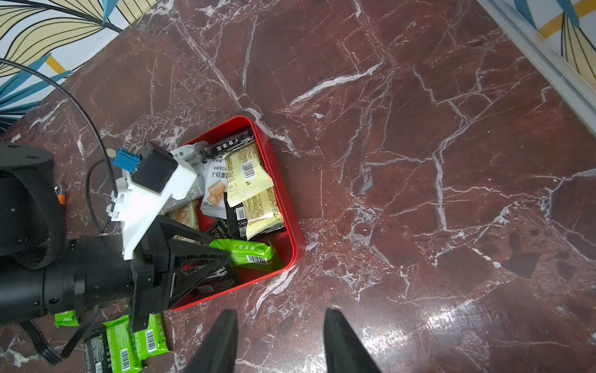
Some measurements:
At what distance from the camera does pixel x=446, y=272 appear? 27.6cm or so.
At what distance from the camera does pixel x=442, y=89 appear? 30.3cm or so.
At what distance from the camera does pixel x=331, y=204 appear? 31.2cm or so.
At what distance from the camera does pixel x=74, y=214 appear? 40.8cm or so.
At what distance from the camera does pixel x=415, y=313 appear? 27.7cm or so.
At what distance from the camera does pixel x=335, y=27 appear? 34.5cm or so.
